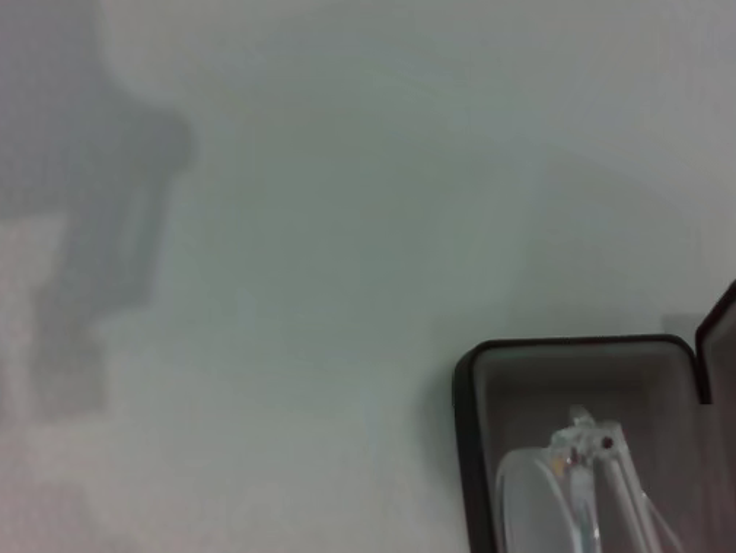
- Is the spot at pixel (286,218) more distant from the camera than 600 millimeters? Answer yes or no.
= No
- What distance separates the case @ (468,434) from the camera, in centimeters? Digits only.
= 24
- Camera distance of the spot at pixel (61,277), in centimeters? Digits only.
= 24
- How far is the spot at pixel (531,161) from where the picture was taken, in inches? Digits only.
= 11
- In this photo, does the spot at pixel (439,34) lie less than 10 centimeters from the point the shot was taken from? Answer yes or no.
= No
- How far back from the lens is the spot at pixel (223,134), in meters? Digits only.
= 0.26
